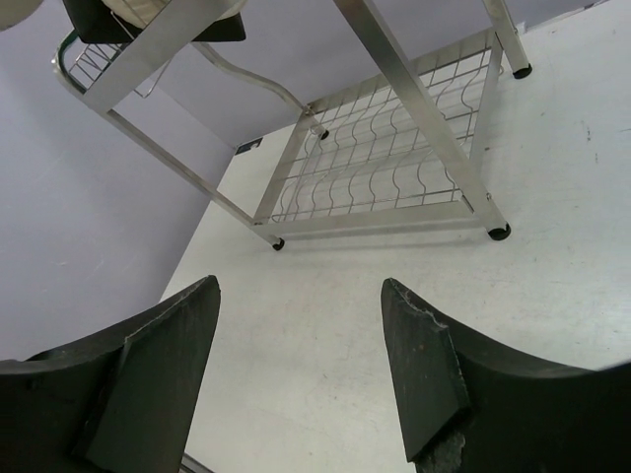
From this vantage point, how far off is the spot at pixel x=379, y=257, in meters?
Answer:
around 0.528 m
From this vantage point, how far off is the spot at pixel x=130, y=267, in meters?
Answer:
around 0.902 m
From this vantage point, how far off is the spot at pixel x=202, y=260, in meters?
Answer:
around 0.867 m
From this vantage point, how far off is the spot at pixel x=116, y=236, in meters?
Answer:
around 0.884 m
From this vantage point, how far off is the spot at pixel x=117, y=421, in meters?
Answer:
around 0.072 m
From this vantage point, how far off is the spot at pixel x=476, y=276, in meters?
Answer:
around 0.421 m
